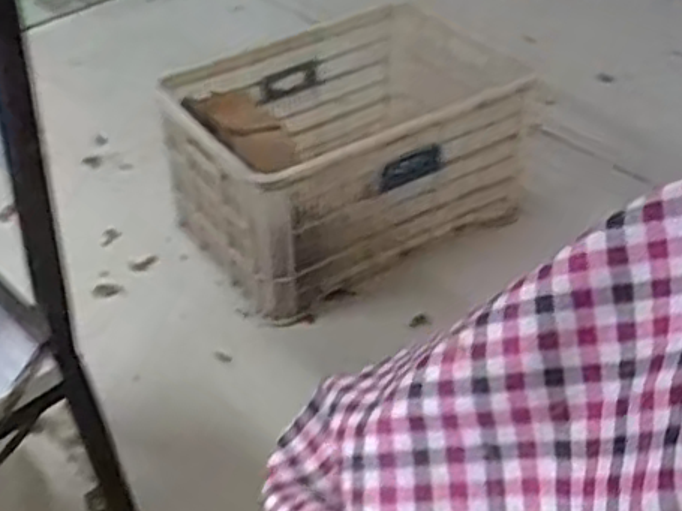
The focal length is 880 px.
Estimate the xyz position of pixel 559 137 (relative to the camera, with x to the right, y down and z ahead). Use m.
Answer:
(0.448, -0.244, 1.863)

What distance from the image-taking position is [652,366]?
20.7 centimetres

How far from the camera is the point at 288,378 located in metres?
1.45

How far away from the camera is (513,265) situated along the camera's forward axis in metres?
1.68

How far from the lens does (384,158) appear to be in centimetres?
141.7

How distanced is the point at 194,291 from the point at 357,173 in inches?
13.82

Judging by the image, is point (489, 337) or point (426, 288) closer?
point (489, 337)

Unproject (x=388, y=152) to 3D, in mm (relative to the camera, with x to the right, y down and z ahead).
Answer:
(75, -164, 1410)

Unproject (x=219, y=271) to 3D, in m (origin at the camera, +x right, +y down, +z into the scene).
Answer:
(-0.215, 0.029, 1.552)

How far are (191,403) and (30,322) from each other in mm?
457

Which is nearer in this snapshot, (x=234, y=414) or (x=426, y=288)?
(x=234, y=414)

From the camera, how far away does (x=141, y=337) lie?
1.38m

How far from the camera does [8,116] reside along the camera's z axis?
2.373ft

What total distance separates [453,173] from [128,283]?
0.61 meters

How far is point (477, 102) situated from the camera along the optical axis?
1.44 meters

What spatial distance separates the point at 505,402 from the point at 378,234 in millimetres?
1268

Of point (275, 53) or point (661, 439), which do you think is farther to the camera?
point (275, 53)

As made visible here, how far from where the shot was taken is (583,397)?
0.23 metres

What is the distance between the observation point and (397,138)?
4.598ft

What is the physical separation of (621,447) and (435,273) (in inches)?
54.10

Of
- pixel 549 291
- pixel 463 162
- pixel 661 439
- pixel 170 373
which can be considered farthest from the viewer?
pixel 463 162

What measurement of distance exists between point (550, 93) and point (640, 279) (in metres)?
1.67

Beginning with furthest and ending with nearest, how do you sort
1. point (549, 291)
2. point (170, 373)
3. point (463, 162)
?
1. point (463, 162)
2. point (170, 373)
3. point (549, 291)
